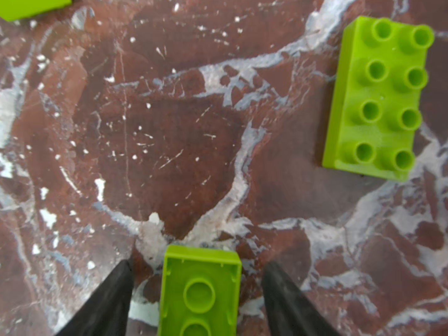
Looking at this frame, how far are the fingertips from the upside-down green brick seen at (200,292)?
0.009 m
